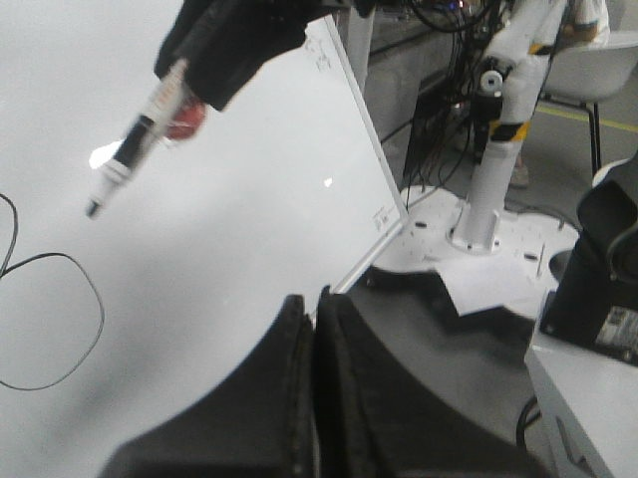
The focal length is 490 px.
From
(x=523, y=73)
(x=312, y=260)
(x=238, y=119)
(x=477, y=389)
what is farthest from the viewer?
(x=523, y=73)

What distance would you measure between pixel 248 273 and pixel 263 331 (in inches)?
2.63

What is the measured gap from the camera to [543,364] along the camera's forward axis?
501 mm

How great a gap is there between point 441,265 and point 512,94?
673 mm

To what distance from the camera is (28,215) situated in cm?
38.0

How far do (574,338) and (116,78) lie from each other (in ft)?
1.712

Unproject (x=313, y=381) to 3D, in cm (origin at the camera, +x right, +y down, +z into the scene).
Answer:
(-0.1, 3.4, 10.0)

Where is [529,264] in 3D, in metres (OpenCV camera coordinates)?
(0.827, 0.187, 1.937)

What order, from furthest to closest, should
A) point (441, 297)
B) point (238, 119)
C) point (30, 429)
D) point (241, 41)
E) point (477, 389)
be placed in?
point (441, 297) > point (477, 389) > point (238, 119) > point (30, 429) > point (241, 41)

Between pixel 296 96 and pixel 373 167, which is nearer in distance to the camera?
pixel 296 96

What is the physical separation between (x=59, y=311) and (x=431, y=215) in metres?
1.998

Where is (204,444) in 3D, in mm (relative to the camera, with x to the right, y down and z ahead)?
(-13, 26, 56)

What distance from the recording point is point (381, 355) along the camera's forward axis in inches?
3.49

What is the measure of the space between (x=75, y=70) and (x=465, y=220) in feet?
6.092

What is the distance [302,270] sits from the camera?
610 mm

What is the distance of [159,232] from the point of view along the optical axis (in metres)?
0.466

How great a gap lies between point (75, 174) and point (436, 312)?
5.225 feet

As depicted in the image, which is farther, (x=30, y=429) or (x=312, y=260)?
(x=312, y=260)

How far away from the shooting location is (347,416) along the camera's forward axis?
0.071 metres

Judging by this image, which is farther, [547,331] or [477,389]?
[477,389]

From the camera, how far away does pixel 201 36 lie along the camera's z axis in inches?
10.15

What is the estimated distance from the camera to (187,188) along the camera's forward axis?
0.498 m

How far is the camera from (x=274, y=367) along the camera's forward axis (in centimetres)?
8.2
